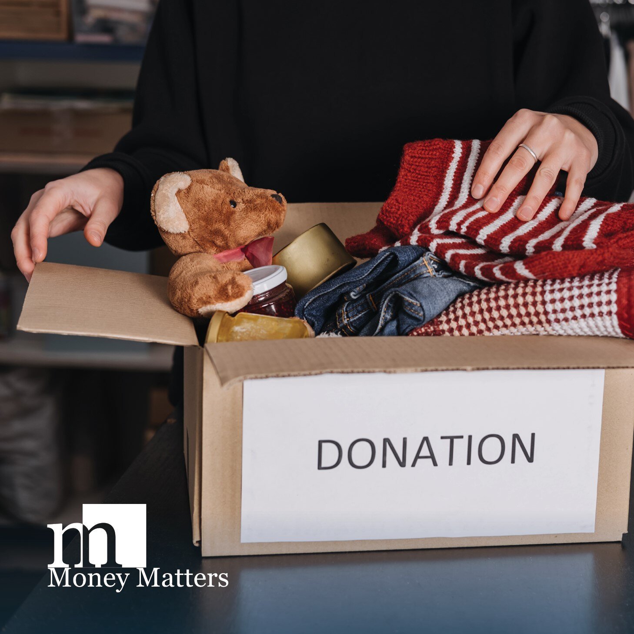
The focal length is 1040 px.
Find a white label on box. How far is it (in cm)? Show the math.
Position in the image: (421, 456)
Edge pixels: (243, 463), (598, 445)
Size in the image = √((598 - 243)² + (463 - 445)²) = 355 px
Real size ≈ 26.0 cm
Distance = focal length · real size / size in the image = 1040 · 26.0 / 355 = 76.2 cm
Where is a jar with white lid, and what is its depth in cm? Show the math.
Position in the image: (271, 292)
Edge pixels: (261, 266), (278, 316)
Size in the image = √((278 - 261)² + (316 - 266)²) = 53 px
Real size ≈ 4.4 cm
Distance = focal length · real size / size in the image = 1040 · 4.4 / 53 = 86.3 cm
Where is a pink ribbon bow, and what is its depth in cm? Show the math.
Position in the image: (250, 253)
Edge pixels: (215, 257), (272, 249)
Size in the image = √((272 - 215)² + (257 - 249)²) = 58 px
Real size ≈ 5.2 cm
Distance = focal length · real size / size in the image = 1040 · 5.2 / 58 = 93.2 cm
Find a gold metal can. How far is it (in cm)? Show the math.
Position in the image: (255, 327)
Edge pixels: (207, 328), (311, 328)
Size in the image = 311 - 207 = 104 px
Real size ≈ 8.1 cm
Distance = focal length · real size / size in the image = 1040 · 8.1 / 104 = 81.0 cm
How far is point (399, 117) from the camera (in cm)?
117.0
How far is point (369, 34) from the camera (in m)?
1.166
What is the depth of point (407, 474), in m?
0.762
